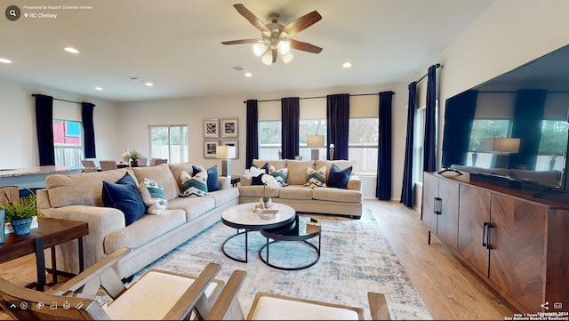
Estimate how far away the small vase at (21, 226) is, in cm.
162.6
